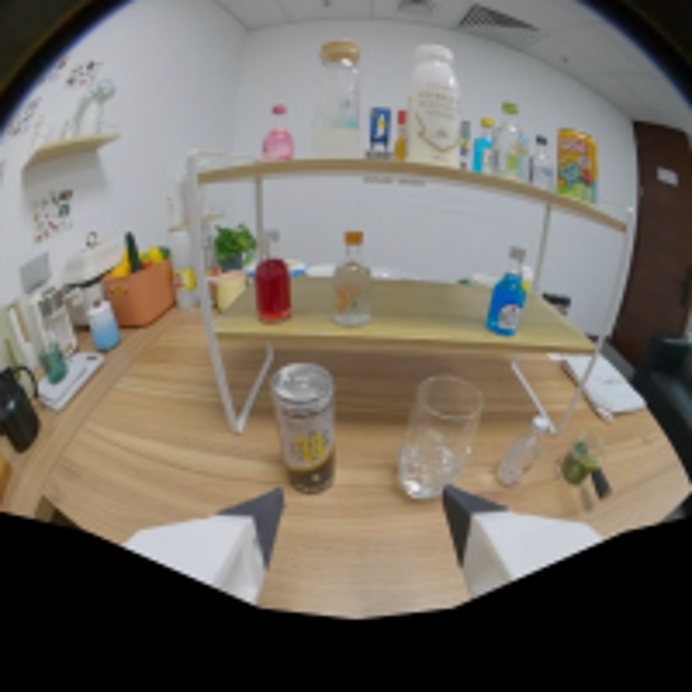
Where in the image can you see a small bottle? [524, 451]
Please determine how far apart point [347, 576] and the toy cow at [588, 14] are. The camera can't see the toy cow from here.
Where in the image can you see the orange pot? [140, 292]
What's the distance from my viewpoint to the two-level wooden shelf at [403, 174]? Approx. 228 millimetres
Find a red bottle. Give the pixel, then the depth in mm. [275, 288], 305 millimetres
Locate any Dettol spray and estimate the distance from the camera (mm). I can't tell, because I don't see any Dettol spray.
